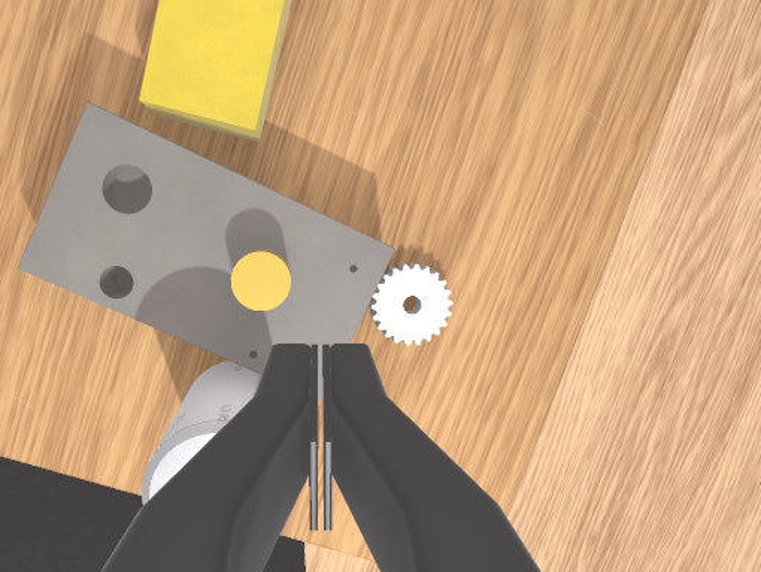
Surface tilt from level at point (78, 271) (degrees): 0
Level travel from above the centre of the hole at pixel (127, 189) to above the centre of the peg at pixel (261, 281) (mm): 84
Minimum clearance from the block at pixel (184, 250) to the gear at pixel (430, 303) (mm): 6
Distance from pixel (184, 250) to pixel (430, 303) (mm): 150
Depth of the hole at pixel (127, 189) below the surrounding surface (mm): 19
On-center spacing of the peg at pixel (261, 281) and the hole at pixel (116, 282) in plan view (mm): 77
